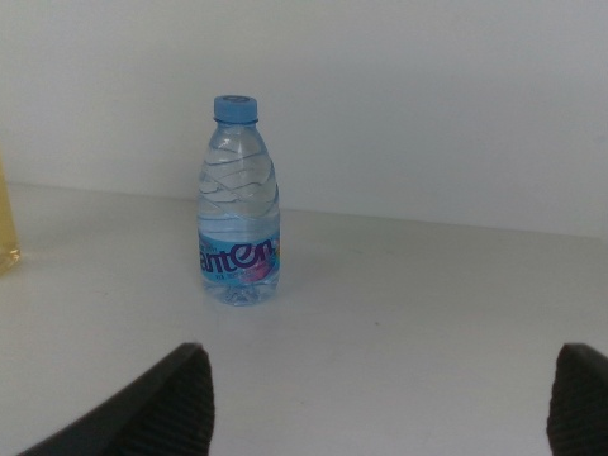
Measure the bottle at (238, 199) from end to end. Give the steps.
Physical span ≈ 16.9 cm
Opposite edges: (238, 96), (238, 304)
Apparent span = 304 − 96 = 208 px
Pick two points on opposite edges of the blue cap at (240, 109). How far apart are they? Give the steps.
Physical span ≈ 3.1 cm
Opposite edges: (214, 109), (256, 109)
Apparent span = 256 − 214 = 42 px
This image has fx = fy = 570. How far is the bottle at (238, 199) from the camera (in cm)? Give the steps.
Depth = focal length × physical span / apparent span = 570 × 16.9 / 208 = 46.3 cm
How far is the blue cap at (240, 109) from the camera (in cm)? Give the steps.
Depth = focal length × physical span / apparent span = 570 × 3.1 / 42 = 42.1 cm
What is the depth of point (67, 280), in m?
0.503
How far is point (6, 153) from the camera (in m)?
0.693
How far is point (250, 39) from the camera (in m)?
0.603
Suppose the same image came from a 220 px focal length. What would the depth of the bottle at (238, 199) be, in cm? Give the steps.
Depth = focal length × physical span / apparent span = 220 × 16.9 / 208 = 17.9 cm
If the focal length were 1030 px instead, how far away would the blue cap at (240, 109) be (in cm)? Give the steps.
Depth = focal length × physical span / apparent span = 1030 × 3.1 / 42 = 76.0 cm
